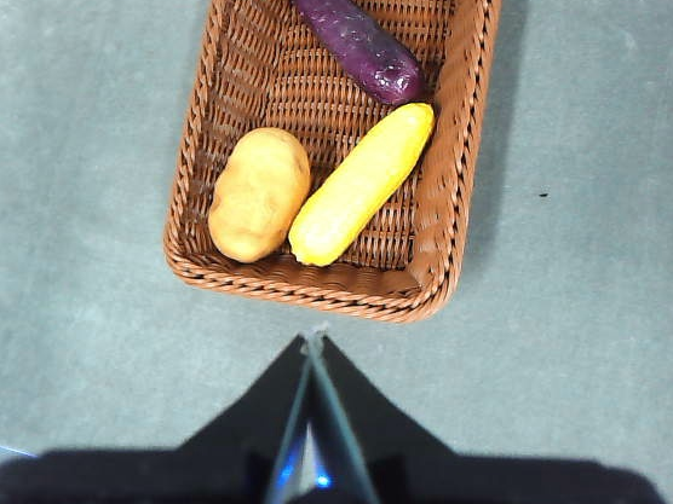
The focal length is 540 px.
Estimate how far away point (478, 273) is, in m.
0.377
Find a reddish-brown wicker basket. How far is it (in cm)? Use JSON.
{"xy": [464, 134], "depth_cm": 33.1}
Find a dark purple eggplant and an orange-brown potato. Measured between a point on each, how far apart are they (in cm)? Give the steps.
Dark purple eggplant: at (347, 28), depth ≈ 37.0 cm
Orange-brown potato: at (259, 193), depth ≈ 34.7 cm
Difference in the image plane ≈ 12.8 cm
Depth difference = 37.0 - 34.7 = 2.3 cm
Straight-line distance = √(difference in the image plane² + depth difference²) = √(12.8² + 2.3²) = 13.0 cm
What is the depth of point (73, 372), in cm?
42.9
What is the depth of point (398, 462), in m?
0.060
